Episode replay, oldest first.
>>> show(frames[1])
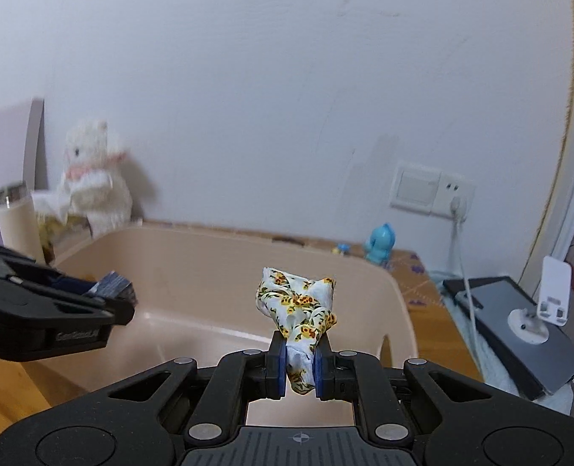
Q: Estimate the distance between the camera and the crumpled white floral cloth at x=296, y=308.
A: ~13.5 cm
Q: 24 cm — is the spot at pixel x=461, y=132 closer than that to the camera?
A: no
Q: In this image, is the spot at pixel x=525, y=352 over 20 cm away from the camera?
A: yes
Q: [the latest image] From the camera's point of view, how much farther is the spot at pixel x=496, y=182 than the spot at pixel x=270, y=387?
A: ~47.5 cm
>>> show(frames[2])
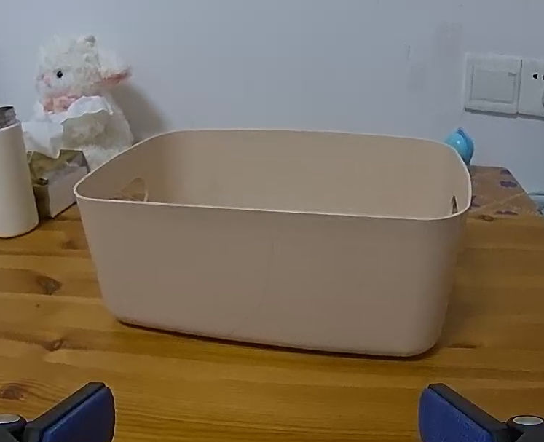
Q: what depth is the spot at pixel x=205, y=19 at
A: ~78.7 cm
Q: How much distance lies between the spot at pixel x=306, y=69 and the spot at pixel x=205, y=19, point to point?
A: ~17.3 cm
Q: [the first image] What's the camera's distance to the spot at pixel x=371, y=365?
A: ~8.5 cm
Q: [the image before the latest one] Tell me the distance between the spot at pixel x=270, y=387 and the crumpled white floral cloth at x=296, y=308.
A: ~5.1 cm
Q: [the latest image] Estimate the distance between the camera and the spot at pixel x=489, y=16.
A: ~73.7 cm
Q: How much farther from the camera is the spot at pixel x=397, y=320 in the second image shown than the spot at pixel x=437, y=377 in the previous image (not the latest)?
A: 28.9 cm
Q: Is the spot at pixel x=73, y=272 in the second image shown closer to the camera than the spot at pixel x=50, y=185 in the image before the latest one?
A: yes
